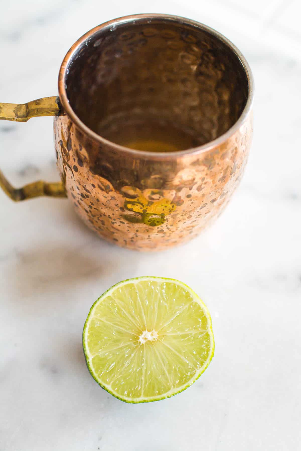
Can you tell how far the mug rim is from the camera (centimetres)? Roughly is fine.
24 cm
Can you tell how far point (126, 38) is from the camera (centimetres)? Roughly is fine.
30 cm
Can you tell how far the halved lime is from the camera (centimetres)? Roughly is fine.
28 cm
